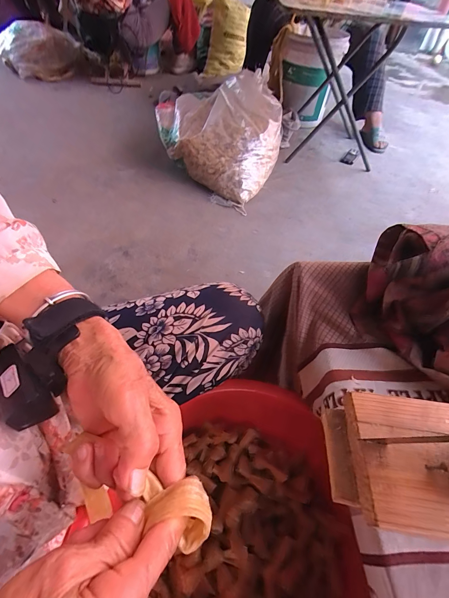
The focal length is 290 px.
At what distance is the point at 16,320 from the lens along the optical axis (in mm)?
237

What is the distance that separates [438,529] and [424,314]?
16.7cm

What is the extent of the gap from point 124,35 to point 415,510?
7.647ft

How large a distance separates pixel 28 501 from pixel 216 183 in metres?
1.016

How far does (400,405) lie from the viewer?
228 mm

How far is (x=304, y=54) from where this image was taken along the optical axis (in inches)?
51.97

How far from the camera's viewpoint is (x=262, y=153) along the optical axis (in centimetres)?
107.6

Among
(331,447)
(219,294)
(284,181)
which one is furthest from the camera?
(284,181)

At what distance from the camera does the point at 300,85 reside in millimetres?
1399

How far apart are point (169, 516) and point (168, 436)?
0.149 feet

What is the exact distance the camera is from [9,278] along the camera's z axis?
236 millimetres

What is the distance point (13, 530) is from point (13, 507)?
0.020 metres

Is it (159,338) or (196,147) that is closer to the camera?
(159,338)

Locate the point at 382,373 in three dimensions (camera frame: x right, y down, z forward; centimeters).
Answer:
(15.6, 7.4, 28.8)

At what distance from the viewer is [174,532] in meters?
0.174

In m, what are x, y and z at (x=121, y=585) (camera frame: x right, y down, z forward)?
(-0.052, 0.144, 0.146)

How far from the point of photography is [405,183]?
1161mm

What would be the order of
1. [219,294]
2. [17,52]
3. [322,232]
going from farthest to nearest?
[17,52]
[322,232]
[219,294]

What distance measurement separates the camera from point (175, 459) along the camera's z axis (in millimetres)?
207

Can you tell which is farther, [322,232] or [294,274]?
[322,232]

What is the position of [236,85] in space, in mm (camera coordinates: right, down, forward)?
(46, -835, 1135)

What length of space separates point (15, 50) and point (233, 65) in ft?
4.599

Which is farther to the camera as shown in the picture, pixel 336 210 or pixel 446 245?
pixel 336 210
